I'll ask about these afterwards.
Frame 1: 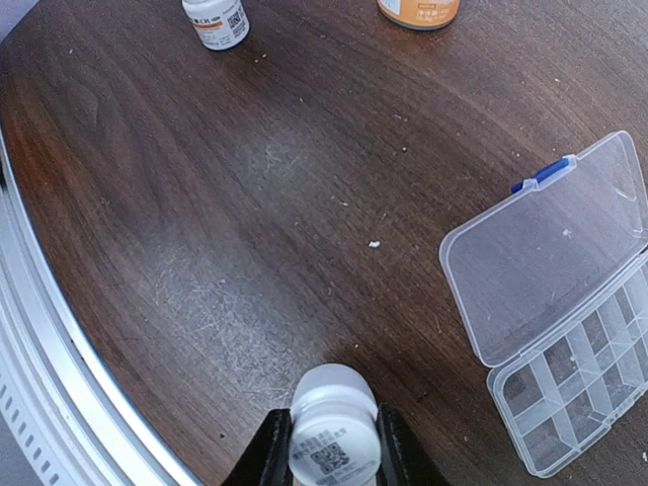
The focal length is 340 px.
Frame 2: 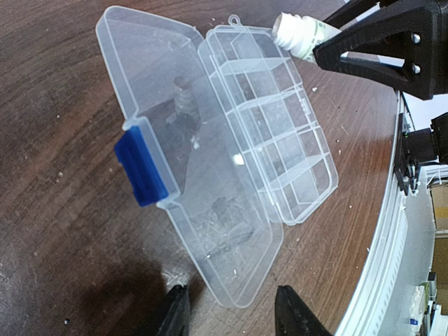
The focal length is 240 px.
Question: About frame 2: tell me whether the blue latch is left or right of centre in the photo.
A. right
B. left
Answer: B

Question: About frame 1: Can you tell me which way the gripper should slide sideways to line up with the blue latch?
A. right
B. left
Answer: A

